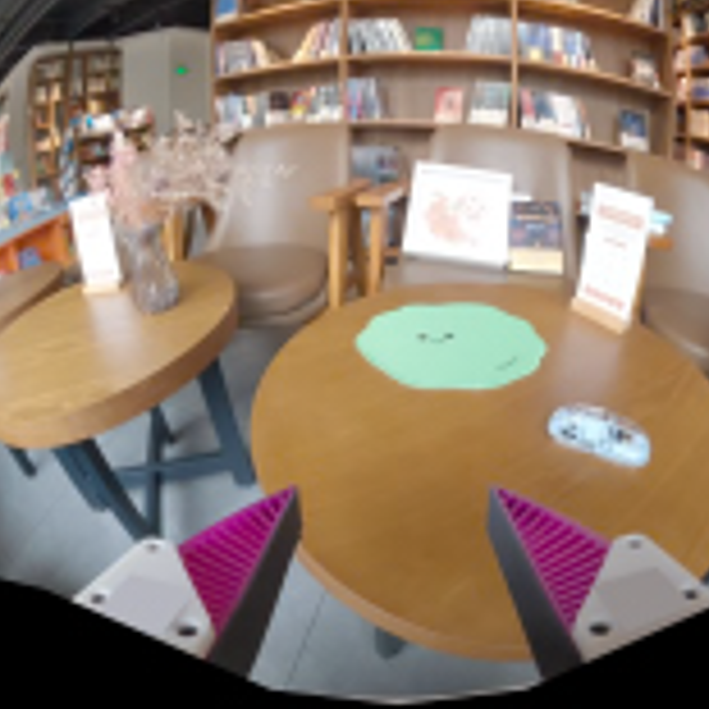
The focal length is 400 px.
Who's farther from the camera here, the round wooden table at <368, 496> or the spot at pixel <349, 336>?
the spot at pixel <349, 336>
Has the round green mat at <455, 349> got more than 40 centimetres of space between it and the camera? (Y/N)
Y
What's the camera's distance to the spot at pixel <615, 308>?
53.8 centimetres
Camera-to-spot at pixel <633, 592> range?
6.5 centimetres
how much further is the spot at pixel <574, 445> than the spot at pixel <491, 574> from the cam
9.7 centimetres
